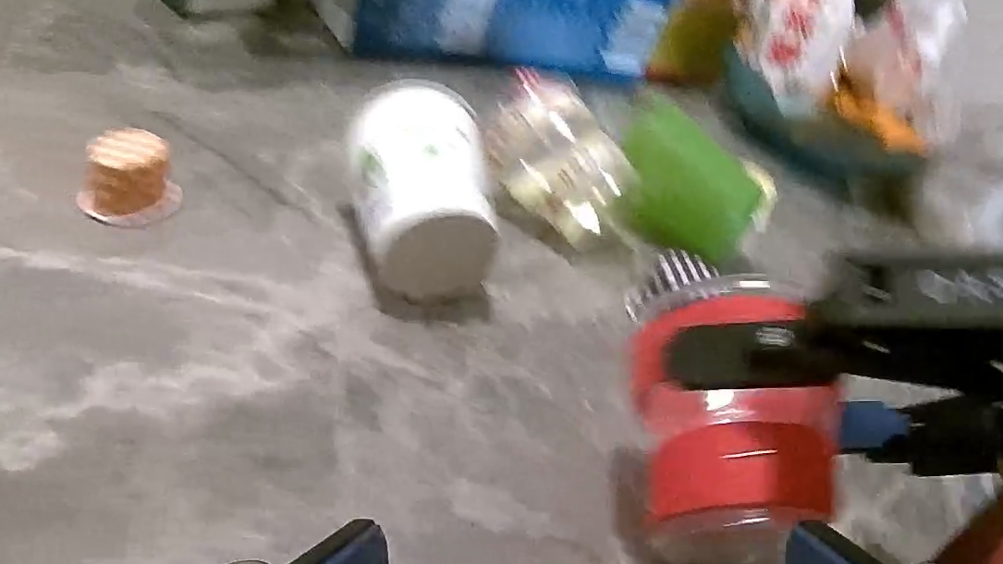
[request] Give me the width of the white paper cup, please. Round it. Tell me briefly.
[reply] 2 inches or so.
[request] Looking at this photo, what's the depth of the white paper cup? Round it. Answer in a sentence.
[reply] Its depth is about 11 inches.
